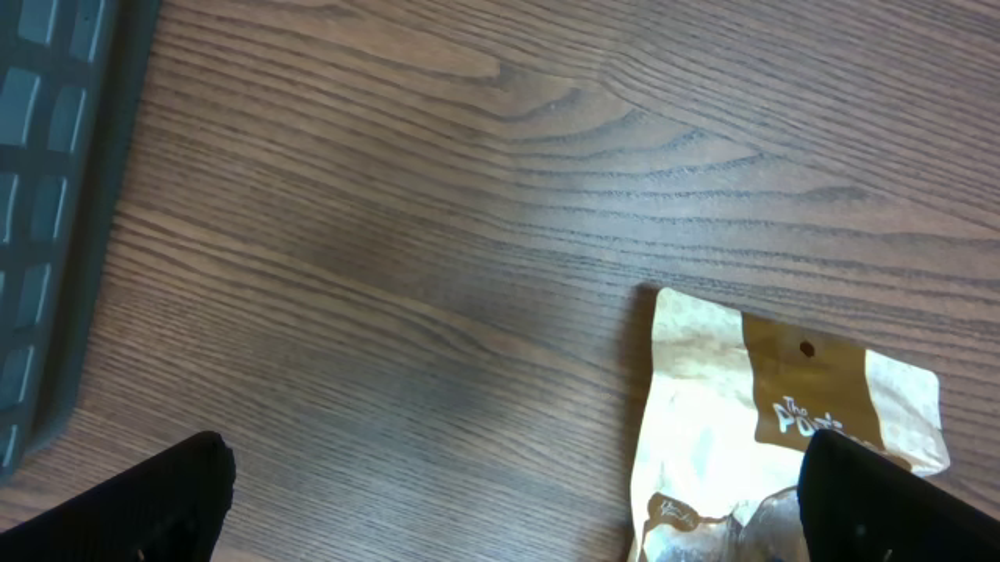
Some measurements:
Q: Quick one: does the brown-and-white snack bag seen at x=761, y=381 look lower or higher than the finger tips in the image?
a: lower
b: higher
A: b
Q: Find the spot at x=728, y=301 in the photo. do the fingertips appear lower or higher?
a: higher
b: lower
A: b
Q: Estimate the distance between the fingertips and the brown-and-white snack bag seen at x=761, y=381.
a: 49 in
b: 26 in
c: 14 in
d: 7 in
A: d
